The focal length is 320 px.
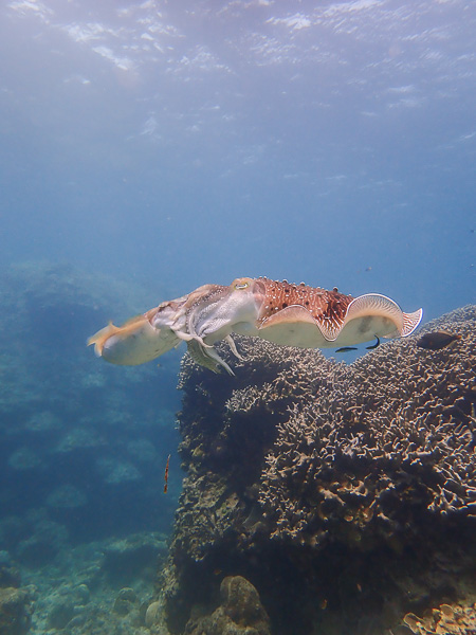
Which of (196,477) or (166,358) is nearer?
(196,477)

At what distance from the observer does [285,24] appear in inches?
916

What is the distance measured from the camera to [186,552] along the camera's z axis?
245 inches

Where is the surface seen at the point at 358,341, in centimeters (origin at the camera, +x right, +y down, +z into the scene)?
(109, 22, 286)

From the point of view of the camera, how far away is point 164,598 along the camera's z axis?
719 centimetres

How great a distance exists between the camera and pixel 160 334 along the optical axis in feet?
9.36

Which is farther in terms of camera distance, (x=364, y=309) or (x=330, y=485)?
(x=330, y=485)

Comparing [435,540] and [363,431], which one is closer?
[435,540]

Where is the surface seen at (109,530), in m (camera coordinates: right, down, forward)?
(-5.64, 9.36, 13.84)

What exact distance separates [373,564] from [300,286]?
3.39 metres

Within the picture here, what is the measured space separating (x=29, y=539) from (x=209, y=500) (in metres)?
11.4

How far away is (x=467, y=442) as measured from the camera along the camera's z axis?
4.02m

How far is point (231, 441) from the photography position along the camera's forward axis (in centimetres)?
655

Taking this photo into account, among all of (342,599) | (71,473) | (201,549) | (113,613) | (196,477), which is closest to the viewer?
(342,599)

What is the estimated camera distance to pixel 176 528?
7.21 m

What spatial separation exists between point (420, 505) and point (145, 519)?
47.7 ft

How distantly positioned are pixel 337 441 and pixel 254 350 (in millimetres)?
3432

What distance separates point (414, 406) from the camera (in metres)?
4.73

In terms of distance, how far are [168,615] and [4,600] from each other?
559cm

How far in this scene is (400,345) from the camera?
6.38 metres

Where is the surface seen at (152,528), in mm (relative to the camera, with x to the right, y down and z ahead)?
(-3830, 9493, 14180)

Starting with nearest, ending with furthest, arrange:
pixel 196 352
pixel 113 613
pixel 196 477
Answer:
1. pixel 196 352
2. pixel 196 477
3. pixel 113 613

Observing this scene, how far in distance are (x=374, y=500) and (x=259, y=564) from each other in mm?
2403
